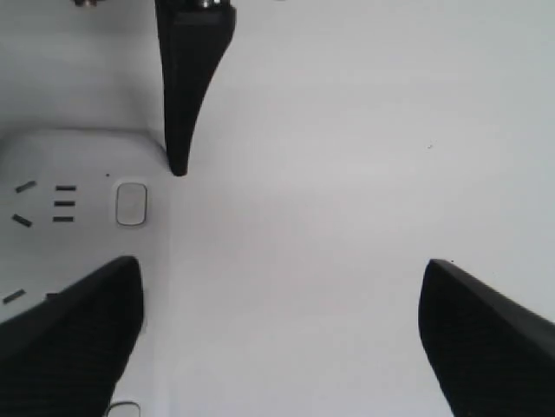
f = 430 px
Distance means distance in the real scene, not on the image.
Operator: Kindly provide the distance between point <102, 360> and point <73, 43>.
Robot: 7.1 inches
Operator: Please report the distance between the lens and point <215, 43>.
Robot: 6.1 inches
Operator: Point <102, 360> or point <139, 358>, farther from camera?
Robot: Point <139, 358>
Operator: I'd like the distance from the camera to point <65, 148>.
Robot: 7.1 inches
